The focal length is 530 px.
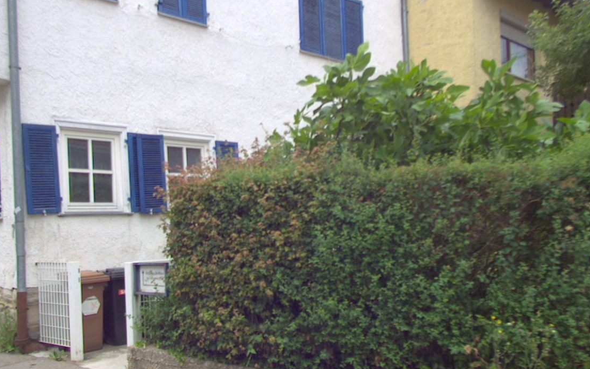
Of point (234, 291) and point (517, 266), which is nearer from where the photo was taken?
point (517, 266)

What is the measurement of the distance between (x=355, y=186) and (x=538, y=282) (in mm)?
1172

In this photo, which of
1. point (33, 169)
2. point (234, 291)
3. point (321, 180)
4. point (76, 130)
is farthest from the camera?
point (76, 130)

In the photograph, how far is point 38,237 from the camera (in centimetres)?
603

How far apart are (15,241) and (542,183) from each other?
17.7 feet

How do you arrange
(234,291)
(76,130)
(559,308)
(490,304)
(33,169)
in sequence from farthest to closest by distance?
(76,130) > (33,169) > (234,291) > (490,304) > (559,308)

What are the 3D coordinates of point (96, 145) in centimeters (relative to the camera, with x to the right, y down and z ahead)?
(-262, -50, 682)

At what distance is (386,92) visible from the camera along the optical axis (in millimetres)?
4171

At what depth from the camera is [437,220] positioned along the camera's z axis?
3275 mm

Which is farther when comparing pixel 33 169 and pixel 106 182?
pixel 106 182

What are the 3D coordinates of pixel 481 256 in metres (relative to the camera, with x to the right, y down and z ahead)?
(1.05, 0.41, 3.18)

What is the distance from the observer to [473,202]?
325 cm

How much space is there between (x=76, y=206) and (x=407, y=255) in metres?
4.68

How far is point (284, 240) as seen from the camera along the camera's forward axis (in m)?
3.82

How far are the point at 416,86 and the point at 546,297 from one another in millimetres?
1760

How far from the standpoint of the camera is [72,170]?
650 cm

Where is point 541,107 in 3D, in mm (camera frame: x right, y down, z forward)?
(1647, -495, 3936)

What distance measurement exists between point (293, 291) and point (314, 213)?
0.63 metres

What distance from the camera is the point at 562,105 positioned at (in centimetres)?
399

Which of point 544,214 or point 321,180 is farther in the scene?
point 321,180

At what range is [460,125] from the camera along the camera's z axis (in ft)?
14.2

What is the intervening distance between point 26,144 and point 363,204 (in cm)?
441

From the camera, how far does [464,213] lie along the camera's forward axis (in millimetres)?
3193
